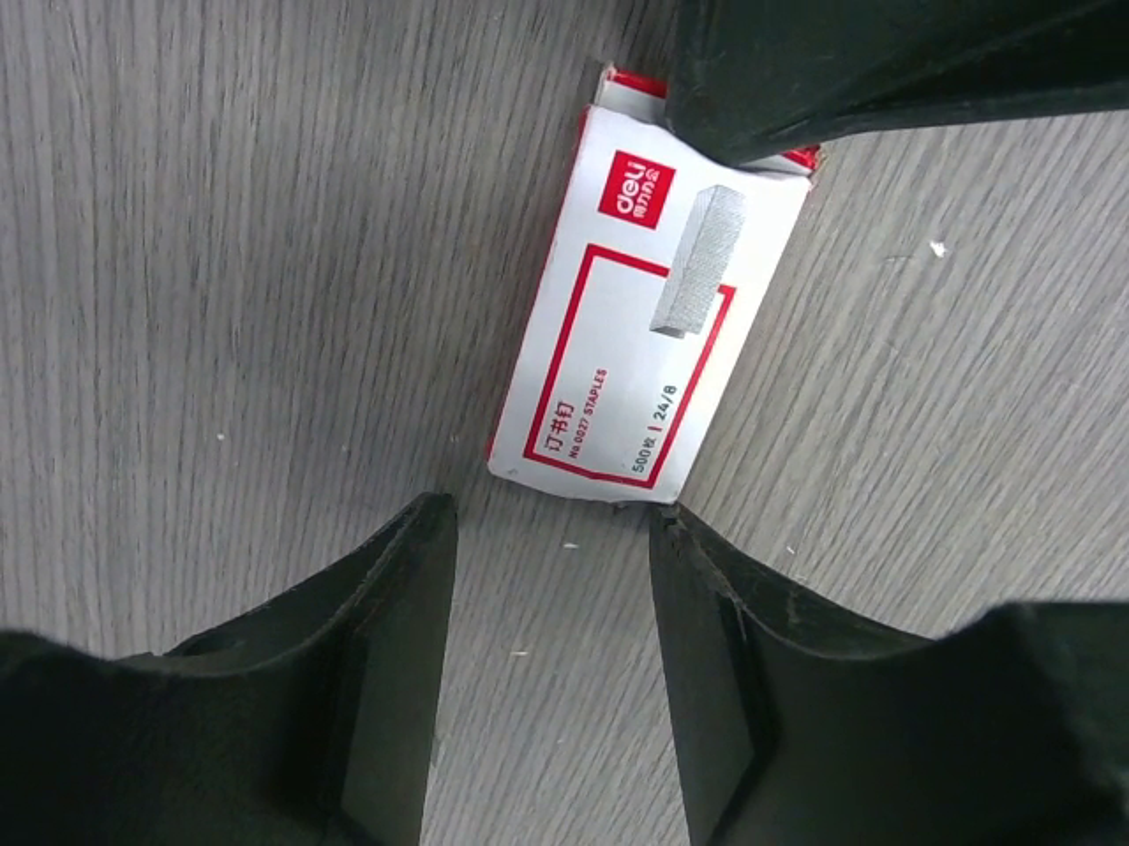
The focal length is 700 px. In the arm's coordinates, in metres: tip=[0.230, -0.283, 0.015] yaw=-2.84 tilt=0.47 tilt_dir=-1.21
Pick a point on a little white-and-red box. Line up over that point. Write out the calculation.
Little white-and-red box: at (613, 397)
Spot straight below the gripper: (551, 506)
Error right in the image ≈ 0.012 m
Error up in the image ≈ 0.031 m
Image right, in the arm's axes = (cos(yaw), sin(yaw)) = (cos(-2.84), sin(-2.84)) = (-0.955, -0.297)
Image up, in the arm's axes = (-sin(yaw), cos(yaw)) = (0.297, -0.955)
Move = error right × image right + error up × image up = 0.012 × (-0.955, -0.297) + 0.031 × (0.297, -0.955) = (-0.002, -0.033) m
Goal = tip + move = (0.230, -0.283) + (-0.002, -0.033) = (0.228, -0.316) m
Distance to move = √((-0.002)² + (-0.033)²) = 0.033 m
Lined up before the move (within 0.02 m)? 0.033 ≥ 0.02, so no
